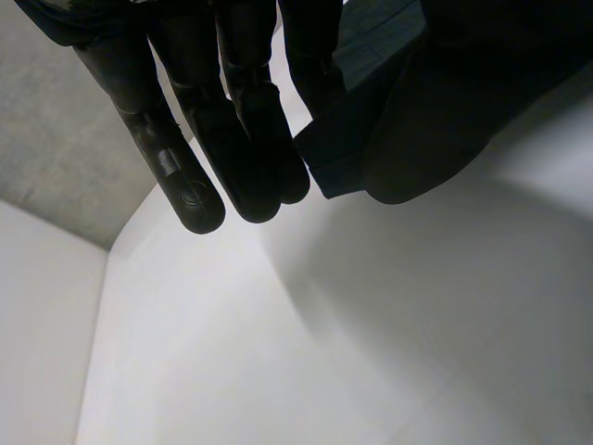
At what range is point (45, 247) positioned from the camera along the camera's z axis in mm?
506

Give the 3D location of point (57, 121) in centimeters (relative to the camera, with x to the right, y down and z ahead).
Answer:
(-33.8, -14.7, 50.9)

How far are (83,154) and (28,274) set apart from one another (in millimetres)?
192

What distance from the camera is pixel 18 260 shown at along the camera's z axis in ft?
1.48

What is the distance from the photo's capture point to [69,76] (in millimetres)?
491

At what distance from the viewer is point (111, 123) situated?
533mm

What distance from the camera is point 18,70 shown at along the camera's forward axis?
470 millimetres

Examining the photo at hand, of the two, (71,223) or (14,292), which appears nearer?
(14,292)

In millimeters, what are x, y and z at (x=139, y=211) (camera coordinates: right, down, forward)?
(-250, -22, 573)

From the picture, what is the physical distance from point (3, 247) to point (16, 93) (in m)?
0.20

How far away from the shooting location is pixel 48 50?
0.47 meters

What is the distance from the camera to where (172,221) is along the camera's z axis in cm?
43.2

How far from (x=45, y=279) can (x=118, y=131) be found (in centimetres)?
23.1

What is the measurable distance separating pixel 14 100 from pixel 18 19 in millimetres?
100

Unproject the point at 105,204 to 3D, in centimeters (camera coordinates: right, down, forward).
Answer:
(-30.8, -3.4, 58.0)

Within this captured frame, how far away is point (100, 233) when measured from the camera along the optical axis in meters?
0.60

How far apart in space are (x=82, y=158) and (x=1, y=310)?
24.6cm

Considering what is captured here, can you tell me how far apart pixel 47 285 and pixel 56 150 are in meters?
0.20

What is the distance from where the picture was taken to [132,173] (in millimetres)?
573
